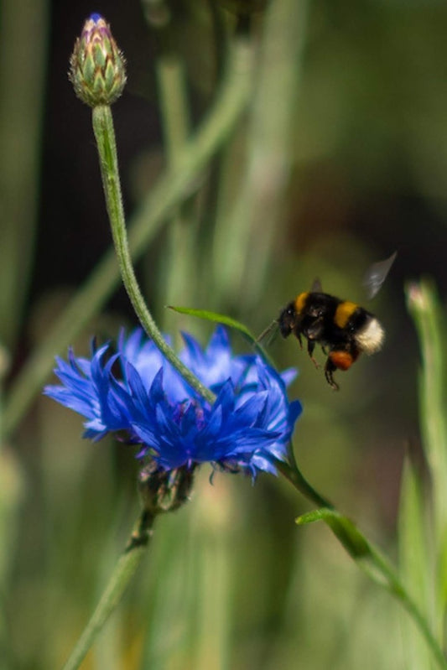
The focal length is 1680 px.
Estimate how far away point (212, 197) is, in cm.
38.5
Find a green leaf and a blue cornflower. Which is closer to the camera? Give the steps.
Green leaf: at (226, 322), depth ≈ 24.0 cm
Blue cornflower: at (178, 407), depth ≈ 27.0 cm
Depths: 24.0 < 27.0
Closer to the camera: green leaf
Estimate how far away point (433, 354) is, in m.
0.29
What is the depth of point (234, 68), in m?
0.37
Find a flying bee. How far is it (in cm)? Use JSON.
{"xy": [335, 324], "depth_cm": 30.6}
